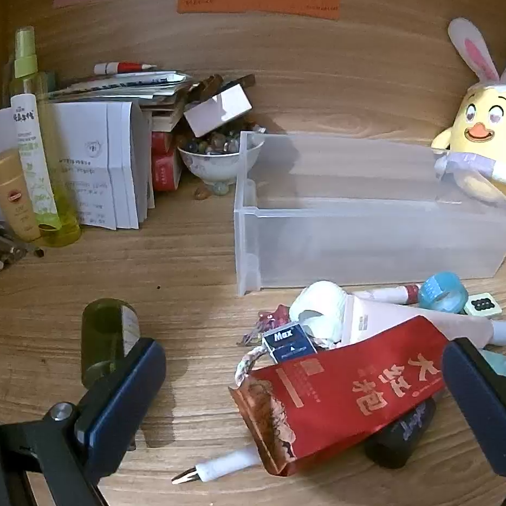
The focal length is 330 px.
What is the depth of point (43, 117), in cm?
20.9
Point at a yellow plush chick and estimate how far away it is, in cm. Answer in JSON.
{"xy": [499, 140], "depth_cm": 36.6}
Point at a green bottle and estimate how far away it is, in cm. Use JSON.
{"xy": [106, 335], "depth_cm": 15.9}
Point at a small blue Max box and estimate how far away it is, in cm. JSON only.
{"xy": [291, 341], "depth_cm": 20.9}
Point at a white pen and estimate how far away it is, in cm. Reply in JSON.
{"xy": [218, 468], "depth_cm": 14.1}
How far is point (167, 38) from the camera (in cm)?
33.6
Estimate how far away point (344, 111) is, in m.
0.449
